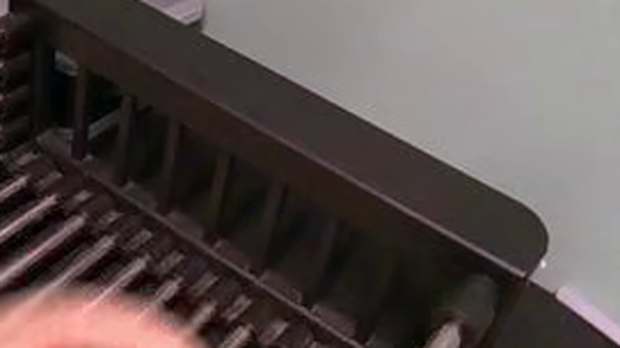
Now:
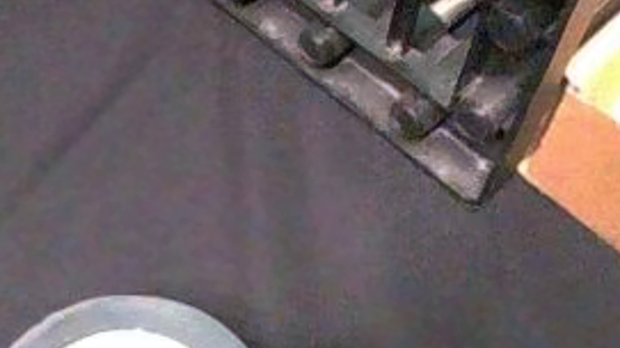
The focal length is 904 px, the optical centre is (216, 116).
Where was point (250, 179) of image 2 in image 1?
out of view
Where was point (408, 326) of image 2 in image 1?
out of view
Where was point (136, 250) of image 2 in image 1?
out of view
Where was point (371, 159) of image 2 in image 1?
out of view
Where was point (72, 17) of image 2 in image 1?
out of view
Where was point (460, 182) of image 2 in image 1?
out of view
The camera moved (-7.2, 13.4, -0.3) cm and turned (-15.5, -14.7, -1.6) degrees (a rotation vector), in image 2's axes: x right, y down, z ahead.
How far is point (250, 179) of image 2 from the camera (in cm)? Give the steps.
In image 1: out of view, so can't triangulate
Estimated depth: about 22.8 cm
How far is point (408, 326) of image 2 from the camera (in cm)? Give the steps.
In image 1: out of view, so can't triangulate
Estimated depth: about 20.3 cm
